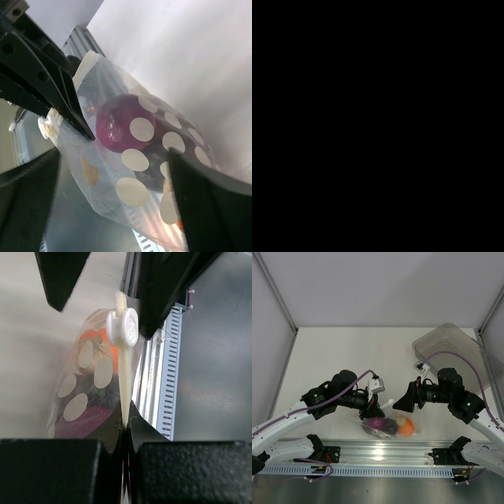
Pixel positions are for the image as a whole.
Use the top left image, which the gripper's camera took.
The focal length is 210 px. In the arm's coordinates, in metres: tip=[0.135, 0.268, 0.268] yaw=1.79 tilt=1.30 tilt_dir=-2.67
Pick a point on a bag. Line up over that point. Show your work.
Bag: pixel (154, 179)
Where the gripper would land: (220, 172)
Offset right in the image: about -0.028 m
Offset up in the image: about -0.014 m
Image right, in the arm's axes = (cos(yaw), sin(yaw)) = (cos(1.79), sin(1.79)) = (-0.217, 0.976)
Image up, in the arm's axes = (-sin(yaw), cos(yaw)) = (-0.976, -0.217)
Move = offset right * image right + offset up * image up = -0.028 * (-0.217, 0.976) + (-0.014) * (-0.976, -0.217) = (0.020, -0.024) m
Target = tip + move = (0.135, 0.268) + (0.020, -0.024) = (0.155, 0.244) m
Distance to move = sqrt(0.020^2 + (-0.024)^2) = 0.031 m
Lined up to begin with (within 0.02 m)? 0.031 >= 0.02, so no
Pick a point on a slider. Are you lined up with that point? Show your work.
Slider: pixel (49, 126)
Where the gripper would land: (220, 172)
Offset right in the image: about -0.066 m
Offset up in the image: about 0.030 m
Image right, in the arm's axes = (cos(yaw), sin(yaw)) = (cos(1.79), sin(1.79)) = (-0.217, 0.976)
Image up, in the arm's axes = (-sin(yaw), cos(yaw)) = (-0.976, -0.217)
Move = offset right * image right + offset up * image up = -0.066 * (-0.217, 0.976) + 0.030 * (-0.976, -0.217) = (-0.015, -0.071) m
Target = tip + move = (0.135, 0.268) + (-0.015, -0.071) = (0.120, 0.197) m
Distance to move = sqrt((-0.015)^2 + (-0.071)^2) = 0.073 m
Lined up (within 0.02 m)? 0.073 >= 0.02, so no
